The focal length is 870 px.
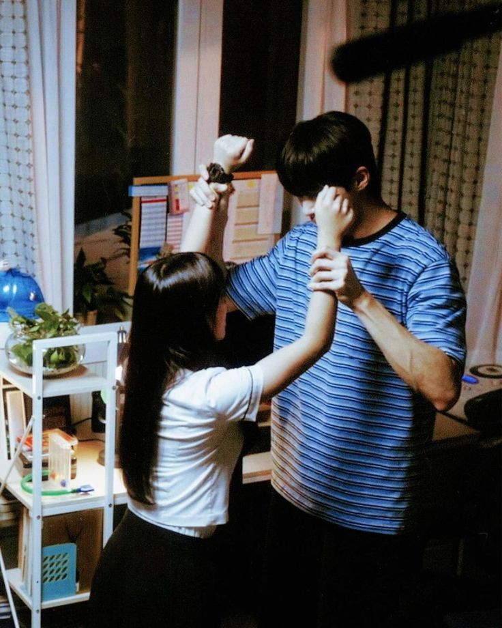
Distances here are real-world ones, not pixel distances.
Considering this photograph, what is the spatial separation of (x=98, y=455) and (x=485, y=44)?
2056mm

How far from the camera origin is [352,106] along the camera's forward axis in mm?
3111

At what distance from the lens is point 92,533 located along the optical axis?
2.46 m

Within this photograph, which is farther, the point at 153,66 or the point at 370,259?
the point at 153,66

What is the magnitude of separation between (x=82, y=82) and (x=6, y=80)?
0.32m

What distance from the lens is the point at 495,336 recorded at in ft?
11.1

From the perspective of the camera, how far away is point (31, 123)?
2.50 m

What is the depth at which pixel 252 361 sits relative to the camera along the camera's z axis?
225 centimetres

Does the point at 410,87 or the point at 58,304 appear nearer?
the point at 58,304

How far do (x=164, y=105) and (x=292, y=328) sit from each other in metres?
1.47

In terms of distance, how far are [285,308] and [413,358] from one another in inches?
14.9

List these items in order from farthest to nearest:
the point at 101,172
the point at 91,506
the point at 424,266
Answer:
1. the point at 101,172
2. the point at 91,506
3. the point at 424,266

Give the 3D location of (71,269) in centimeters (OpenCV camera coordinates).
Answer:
(-56, -14, 270)

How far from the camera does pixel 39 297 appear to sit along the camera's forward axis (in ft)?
8.07

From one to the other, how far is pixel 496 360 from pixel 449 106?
3.25ft

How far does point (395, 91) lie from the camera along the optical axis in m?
3.14

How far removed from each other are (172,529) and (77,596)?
0.93 m

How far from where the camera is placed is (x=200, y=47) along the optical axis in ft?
9.51

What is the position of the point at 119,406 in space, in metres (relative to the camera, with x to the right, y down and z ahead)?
(-0.37, 0.26, 2.41)

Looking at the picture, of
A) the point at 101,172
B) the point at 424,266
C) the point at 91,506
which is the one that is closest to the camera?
the point at 424,266

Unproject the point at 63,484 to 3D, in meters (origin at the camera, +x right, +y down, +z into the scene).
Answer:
(-0.50, 0.46, 2.32)

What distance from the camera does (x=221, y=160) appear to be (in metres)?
1.74

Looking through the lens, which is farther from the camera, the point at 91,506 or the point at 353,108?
the point at 353,108
